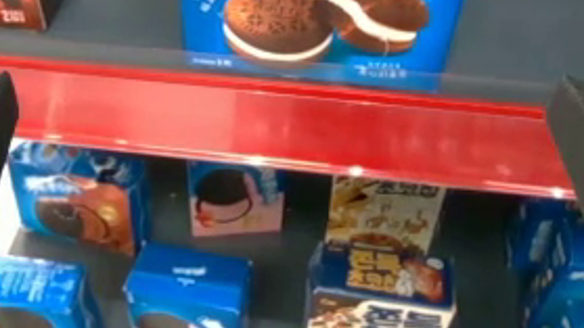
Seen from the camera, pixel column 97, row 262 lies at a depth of 27 inches.
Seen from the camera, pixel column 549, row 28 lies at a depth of 13 inches.
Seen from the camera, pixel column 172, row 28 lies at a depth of 13 inches.
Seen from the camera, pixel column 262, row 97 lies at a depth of 12 inches.
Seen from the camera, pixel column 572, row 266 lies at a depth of 23 inches.
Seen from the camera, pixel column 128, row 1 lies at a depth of 13 inches.
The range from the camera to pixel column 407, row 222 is 27 inches.
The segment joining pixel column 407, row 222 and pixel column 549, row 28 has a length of 14 inches.
